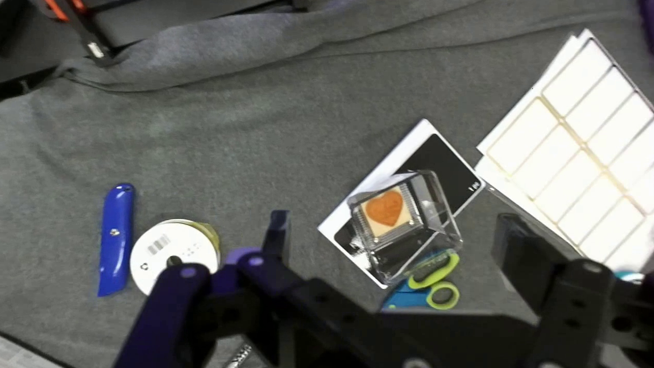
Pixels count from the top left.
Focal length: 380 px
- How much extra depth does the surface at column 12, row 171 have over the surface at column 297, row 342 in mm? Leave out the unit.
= 344
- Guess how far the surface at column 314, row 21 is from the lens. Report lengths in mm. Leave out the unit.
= 447
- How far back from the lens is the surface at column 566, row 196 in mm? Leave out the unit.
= 542
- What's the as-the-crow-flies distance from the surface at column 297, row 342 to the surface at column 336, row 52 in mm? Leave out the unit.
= 425
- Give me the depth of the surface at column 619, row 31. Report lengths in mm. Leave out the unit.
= 518
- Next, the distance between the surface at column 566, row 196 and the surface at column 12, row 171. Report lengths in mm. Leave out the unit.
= 715
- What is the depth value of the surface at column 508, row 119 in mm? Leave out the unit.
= 515
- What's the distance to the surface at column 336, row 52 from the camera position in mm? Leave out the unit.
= 471
